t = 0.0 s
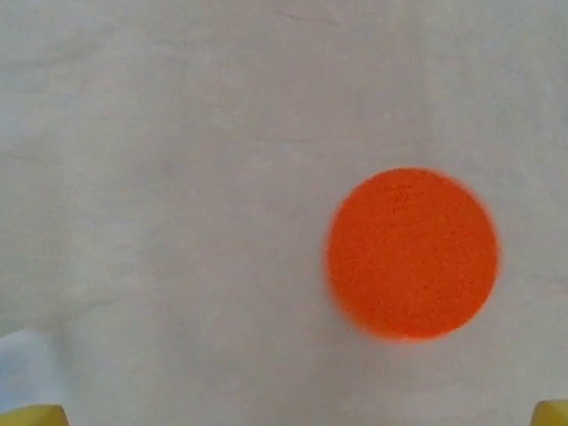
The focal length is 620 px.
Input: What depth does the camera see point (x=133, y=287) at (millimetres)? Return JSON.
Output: {"value_mm": 298}
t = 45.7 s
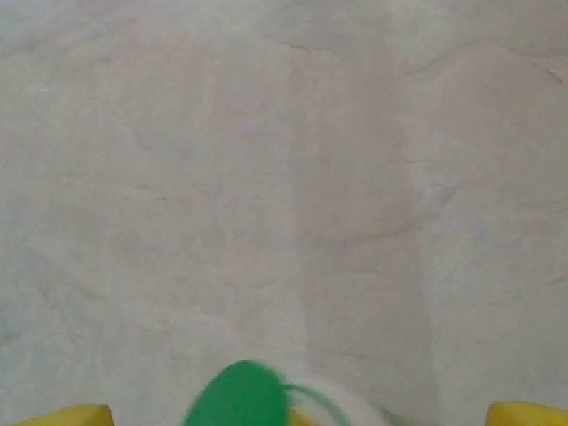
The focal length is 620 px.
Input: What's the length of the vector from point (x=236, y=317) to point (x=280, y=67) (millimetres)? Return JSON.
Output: {"value_mm": 140}
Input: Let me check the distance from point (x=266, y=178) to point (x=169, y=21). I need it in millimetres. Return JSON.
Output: {"value_mm": 148}
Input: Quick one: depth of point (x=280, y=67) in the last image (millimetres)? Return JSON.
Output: {"value_mm": 336}
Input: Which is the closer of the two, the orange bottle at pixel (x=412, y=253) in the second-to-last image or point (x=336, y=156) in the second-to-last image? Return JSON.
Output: {"value": "orange bottle at pixel (x=412, y=253) in the second-to-last image"}
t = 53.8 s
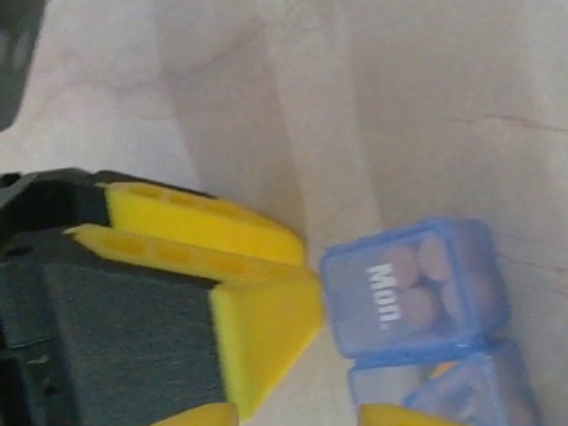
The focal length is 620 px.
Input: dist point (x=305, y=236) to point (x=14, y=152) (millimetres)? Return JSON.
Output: {"value_mm": 238}
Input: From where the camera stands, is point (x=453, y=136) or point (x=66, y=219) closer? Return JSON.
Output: {"value": "point (x=453, y=136)"}
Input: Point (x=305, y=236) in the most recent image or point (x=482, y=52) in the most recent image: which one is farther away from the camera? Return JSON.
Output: {"value": "point (x=305, y=236) in the most recent image"}
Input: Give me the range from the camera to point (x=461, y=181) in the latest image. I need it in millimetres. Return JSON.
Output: {"value_mm": 151}
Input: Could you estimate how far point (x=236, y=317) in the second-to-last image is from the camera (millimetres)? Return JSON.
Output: {"value_mm": 284}
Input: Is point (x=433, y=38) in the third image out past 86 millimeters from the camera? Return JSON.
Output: {"value": true}
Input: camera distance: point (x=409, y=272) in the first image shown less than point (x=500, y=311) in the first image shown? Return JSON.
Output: {"value": true}
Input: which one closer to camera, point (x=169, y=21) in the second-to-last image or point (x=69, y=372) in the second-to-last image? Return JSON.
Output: {"value": "point (x=69, y=372) in the second-to-last image"}
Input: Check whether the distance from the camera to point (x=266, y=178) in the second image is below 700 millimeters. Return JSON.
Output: {"value": true}
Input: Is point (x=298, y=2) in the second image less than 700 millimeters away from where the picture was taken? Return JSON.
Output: {"value": true}
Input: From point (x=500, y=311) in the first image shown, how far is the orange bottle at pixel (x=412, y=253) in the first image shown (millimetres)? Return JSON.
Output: {"value_mm": 123}
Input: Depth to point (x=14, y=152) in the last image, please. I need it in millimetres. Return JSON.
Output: {"value_mm": 359}
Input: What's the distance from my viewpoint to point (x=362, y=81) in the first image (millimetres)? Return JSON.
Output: {"value_mm": 307}
